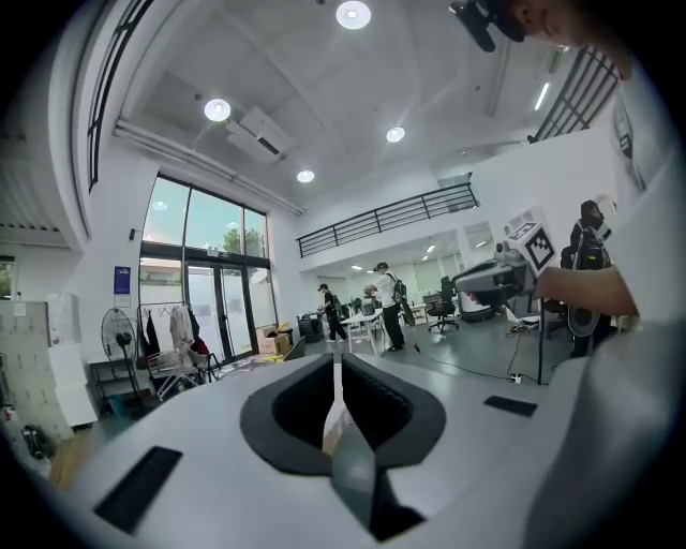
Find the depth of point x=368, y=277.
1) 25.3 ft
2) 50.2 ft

1

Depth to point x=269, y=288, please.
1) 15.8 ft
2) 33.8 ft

1

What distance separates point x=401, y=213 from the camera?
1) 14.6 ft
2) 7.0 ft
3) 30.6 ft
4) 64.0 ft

1

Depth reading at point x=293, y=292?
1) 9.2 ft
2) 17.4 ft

2

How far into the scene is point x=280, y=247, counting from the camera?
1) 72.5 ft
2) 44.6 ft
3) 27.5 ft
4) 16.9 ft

4

